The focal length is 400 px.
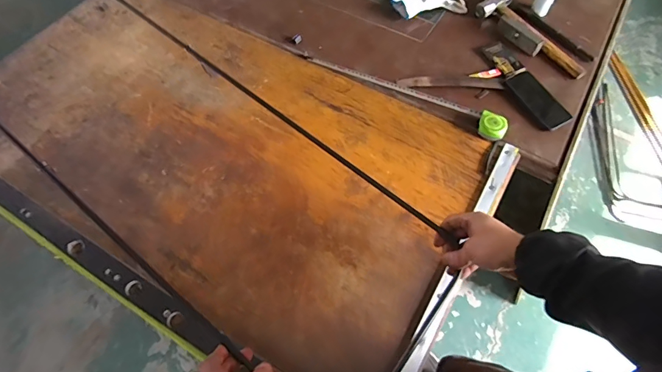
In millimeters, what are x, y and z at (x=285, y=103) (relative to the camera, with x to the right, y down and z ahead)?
(-103, -191, 924)

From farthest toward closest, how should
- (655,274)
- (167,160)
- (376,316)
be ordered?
(167,160) > (376,316) > (655,274)

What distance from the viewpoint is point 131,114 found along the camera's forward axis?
0.94 meters

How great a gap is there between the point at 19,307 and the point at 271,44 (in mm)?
1374

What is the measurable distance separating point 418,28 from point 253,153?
1.755 feet

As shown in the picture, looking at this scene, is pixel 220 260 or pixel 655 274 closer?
pixel 655 274

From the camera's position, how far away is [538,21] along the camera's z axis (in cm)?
96.4

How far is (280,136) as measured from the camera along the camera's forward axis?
877 mm

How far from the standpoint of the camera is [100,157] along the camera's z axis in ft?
2.89

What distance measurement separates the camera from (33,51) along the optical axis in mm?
1045

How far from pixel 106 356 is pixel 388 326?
1.12 m

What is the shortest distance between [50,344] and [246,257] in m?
1.11

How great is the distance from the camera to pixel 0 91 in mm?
981

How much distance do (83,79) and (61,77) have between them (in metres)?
0.06

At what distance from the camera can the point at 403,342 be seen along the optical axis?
0.66 m

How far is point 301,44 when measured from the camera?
1.00m

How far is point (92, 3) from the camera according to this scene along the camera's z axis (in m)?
1.12

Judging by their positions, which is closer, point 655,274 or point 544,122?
point 655,274

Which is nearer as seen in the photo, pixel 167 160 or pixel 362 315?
pixel 362 315

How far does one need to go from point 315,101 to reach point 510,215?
1.06m

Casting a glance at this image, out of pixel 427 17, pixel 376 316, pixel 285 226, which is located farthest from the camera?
pixel 427 17

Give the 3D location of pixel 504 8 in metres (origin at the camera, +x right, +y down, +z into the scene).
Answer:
(0.442, -0.452, 0.978)

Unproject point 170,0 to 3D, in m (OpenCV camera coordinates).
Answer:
(-0.432, -0.505, 1.097)
